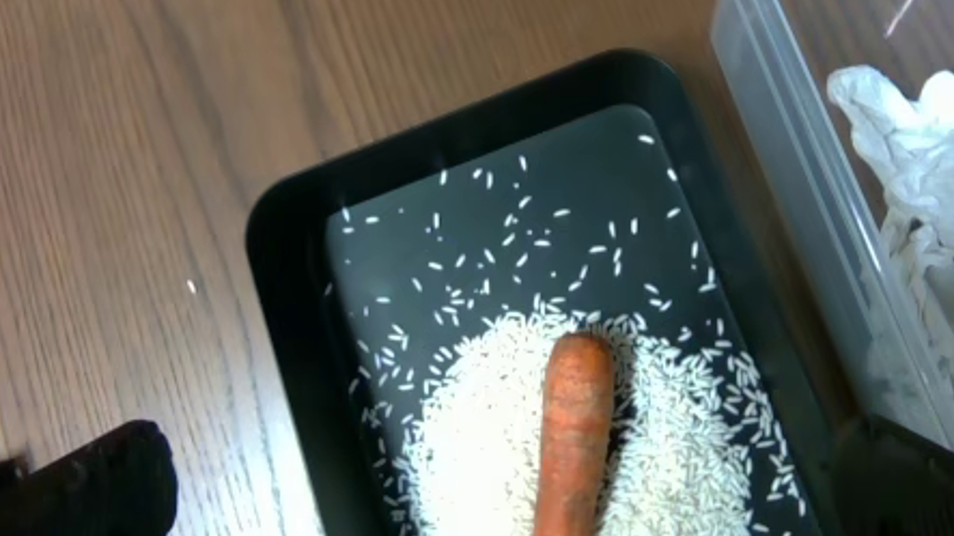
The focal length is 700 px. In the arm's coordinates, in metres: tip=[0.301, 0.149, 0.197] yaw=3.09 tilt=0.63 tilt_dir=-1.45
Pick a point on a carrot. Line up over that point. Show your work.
Carrot: pixel (571, 448)
Spot straight below the gripper: (550, 373)
Gap right in the image ≈ 0.008 m
Gap up in the image ≈ -0.028 m
Image right, in the arm's axes = (cos(yaw), sin(yaw)) = (cos(3.09), sin(3.09)) = (-0.999, 0.052)
Image up, in the arm's axes = (-sin(yaw), cos(yaw)) = (-0.052, -0.999)
Move = gap right × image right + gap up × image up = 0.008 × (-0.999, 0.052) + (-0.028) × (-0.052, -0.999) = (-0.007, 0.028) m
Target = tip + move = (0.301, 0.149) + (-0.007, 0.028) = (0.294, 0.177) m
Length of the move = √((-0.007)² + 0.028²) = 0.029 m
Lined up before moving (within 0.02 m)? 0.029 ≥ 0.02, so no
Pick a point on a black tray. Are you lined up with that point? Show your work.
Black tray: pixel (287, 231)
Spot straight below the gripper: (550, 373)
Gap right in the image ≈ -0.114 m
Gap up in the image ≈ 0.057 m
Image right, in the arm's axes = (cos(yaw), sin(yaw)) = (cos(3.09), sin(3.09)) = (-0.999, 0.052)
Image up, in the arm's axes = (-sin(yaw), cos(yaw)) = (-0.052, -0.999)
Move = gap right × image right + gap up × image up = -0.114 × (-0.999, 0.052) + 0.057 × (-0.052, -0.999) = (0.111, -0.063) m
Target = tip + move = (0.301, 0.149) + (0.111, -0.063) = (0.412, 0.086) m
Length of the move = √(0.111² + (-0.063)²) = 0.128 m
Lined up (within 0.02 m)? 0.128 ≥ 0.02, so no
